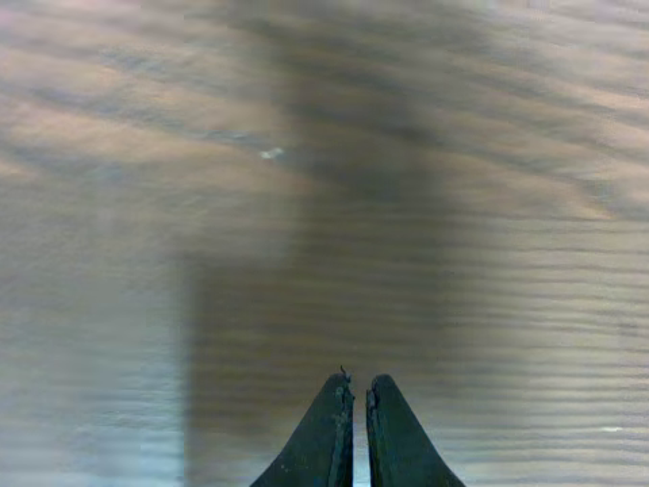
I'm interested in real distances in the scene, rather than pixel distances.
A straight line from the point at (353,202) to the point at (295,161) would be 2.2 centimeters long.
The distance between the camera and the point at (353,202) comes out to 13.4 centimeters.
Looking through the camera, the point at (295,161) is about 13.5 centimeters away.
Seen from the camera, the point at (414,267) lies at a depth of 13.2 centimeters.
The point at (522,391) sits 12.8 centimeters from the camera.
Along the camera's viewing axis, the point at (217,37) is 14.0 centimeters out.
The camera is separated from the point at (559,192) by 13.9 centimeters.
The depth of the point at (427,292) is 13.1 centimeters.
